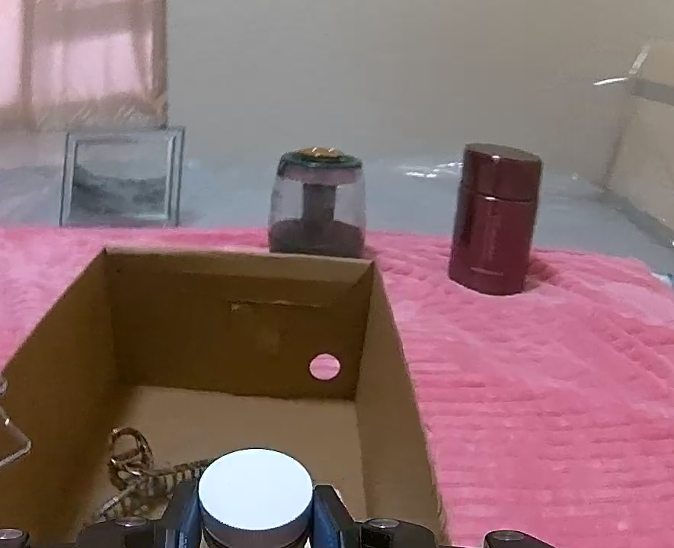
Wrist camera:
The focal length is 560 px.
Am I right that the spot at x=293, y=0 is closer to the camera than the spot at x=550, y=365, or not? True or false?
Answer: false
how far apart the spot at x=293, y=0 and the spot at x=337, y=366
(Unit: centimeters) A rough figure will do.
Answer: 116
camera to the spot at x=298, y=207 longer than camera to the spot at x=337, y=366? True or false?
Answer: true
